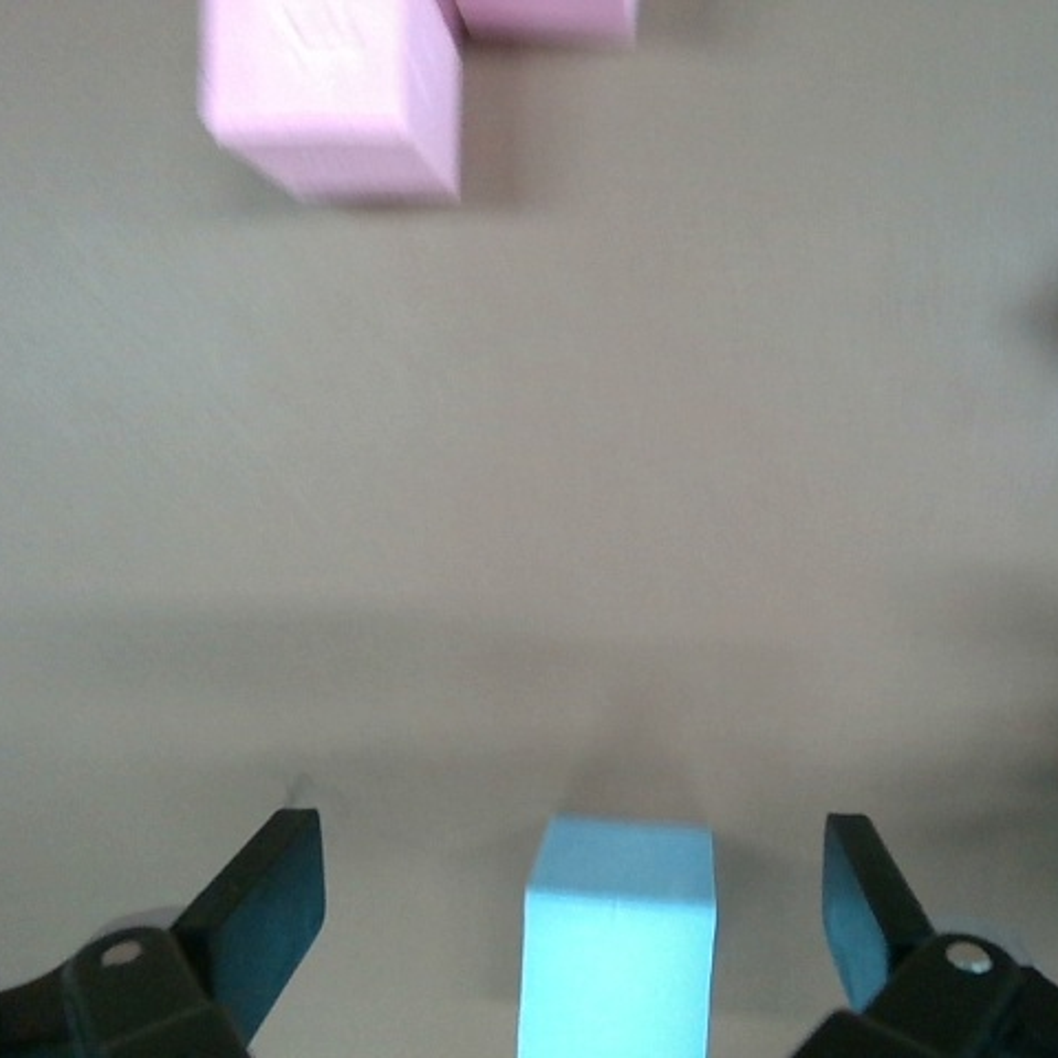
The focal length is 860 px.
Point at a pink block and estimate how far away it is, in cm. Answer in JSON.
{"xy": [338, 93], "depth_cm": 24.3}
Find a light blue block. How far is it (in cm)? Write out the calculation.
Position in the image: (622, 893)
Opposite edges: (525, 935), (712, 945)
Span in pixels = √((712 − 525)² + (945 − 935)²) = 187 px
Real span ≈ 5.8 cm
Depth = focal length × real span / span in pixels = 860 × 5.8 / 187 = 26.7 cm
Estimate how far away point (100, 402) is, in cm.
32.1
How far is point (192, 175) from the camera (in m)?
0.310
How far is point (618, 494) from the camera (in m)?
0.308
